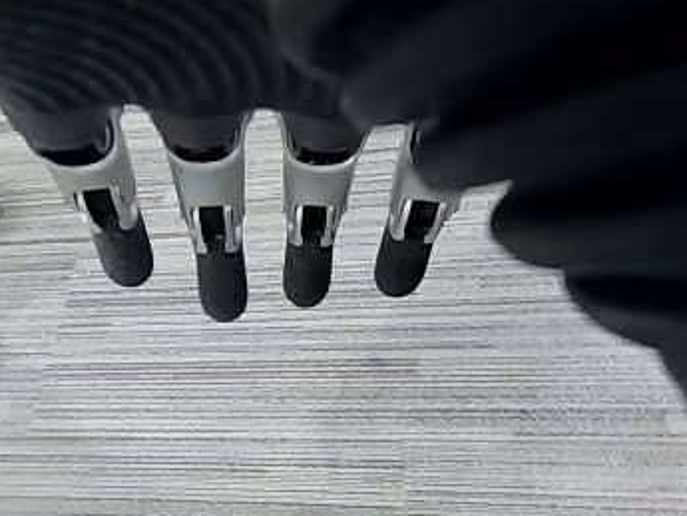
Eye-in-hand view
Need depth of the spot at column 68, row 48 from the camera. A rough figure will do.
78 millimetres
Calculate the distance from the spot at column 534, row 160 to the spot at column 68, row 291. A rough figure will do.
771 millimetres
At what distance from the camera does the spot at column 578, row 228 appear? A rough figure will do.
74 millimetres
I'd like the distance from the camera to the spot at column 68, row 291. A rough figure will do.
751 millimetres
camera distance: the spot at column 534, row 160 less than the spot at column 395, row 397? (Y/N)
Y
